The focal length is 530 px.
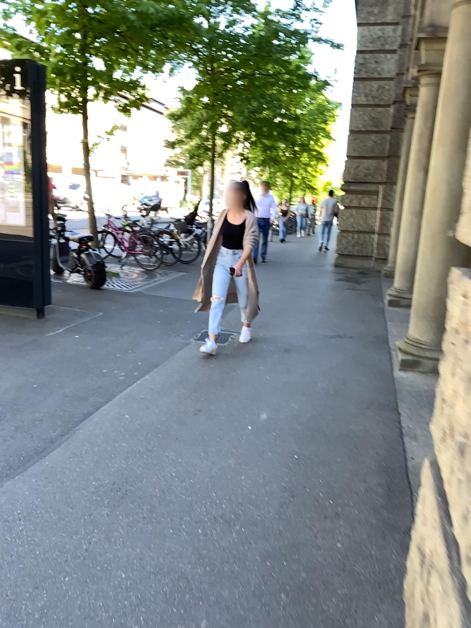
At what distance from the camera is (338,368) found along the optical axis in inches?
179

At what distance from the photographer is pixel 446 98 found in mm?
4227

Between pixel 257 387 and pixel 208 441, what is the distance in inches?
40.7

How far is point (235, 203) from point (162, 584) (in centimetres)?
347

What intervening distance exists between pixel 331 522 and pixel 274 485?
0.37m

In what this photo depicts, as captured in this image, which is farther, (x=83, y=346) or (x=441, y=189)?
(x=83, y=346)

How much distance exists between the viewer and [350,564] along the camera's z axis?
2.07 meters

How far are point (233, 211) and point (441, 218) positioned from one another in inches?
69.9

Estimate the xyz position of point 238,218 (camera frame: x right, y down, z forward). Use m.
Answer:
(0.01, -0.85, 4.78)

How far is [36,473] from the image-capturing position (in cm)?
260

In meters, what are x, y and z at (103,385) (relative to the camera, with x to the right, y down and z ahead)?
(-0.97, 0.53, 3.84)

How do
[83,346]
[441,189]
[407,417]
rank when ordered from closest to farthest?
[407,417] < [441,189] < [83,346]

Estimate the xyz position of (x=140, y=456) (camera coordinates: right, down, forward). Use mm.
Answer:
(-522, 779, 2842)

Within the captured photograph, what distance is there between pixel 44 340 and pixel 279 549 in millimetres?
3372

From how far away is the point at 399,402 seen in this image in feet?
12.4

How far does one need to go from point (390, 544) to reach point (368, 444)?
0.95 meters

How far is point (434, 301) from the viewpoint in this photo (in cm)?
469

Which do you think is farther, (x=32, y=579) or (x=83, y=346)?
(x=83, y=346)

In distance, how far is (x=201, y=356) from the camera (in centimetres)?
481

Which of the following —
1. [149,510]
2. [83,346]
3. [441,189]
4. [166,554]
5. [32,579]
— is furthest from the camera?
[83,346]

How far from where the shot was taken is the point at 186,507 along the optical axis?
7.86 feet

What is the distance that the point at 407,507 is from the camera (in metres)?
2.46

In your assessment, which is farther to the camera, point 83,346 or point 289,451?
point 83,346
